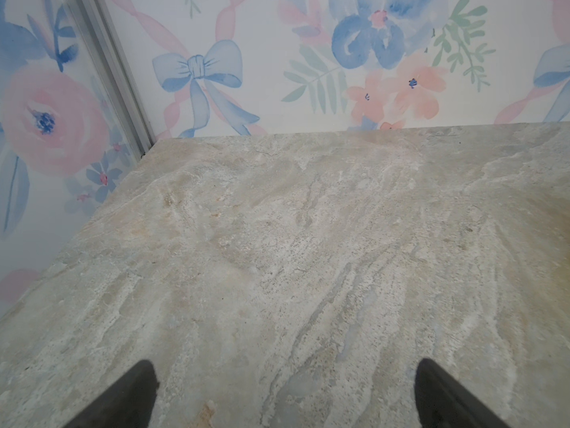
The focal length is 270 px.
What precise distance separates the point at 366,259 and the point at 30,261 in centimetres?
37.2

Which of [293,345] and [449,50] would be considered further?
[449,50]

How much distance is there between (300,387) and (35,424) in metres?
0.168

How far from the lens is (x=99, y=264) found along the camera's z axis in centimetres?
26.4

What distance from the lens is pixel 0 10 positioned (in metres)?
0.281

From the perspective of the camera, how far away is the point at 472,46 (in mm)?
379

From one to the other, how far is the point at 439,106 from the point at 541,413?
393 millimetres

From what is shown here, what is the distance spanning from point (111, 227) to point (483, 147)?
1.587 ft

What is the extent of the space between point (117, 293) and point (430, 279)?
0.270 m

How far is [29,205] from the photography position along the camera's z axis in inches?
12.10

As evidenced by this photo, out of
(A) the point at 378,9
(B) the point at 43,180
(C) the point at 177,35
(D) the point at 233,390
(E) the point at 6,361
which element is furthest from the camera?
(C) the point at 177,35

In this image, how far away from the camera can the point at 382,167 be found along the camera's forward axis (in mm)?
353

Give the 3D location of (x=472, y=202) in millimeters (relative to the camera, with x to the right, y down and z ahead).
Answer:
(202, -11, 289)

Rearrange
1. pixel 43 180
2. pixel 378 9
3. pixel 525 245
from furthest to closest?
1. pixel 378 9
2. pixel 43 180
3. pixel 525 245

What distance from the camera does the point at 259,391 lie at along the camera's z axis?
6.71 inches

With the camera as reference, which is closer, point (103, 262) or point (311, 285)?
point (311, 285)

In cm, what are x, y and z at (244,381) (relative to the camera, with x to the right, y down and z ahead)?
(-2.7, 10.3, 17.5)

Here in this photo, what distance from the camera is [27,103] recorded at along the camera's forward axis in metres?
0.307

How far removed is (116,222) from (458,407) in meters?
0.341

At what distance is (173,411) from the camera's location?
0.166 meters

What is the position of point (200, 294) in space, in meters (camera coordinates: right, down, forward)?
(-0.072, 0.065, 0.229)

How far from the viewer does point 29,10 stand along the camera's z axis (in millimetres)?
311

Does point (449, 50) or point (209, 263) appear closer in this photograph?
point (209, 263)
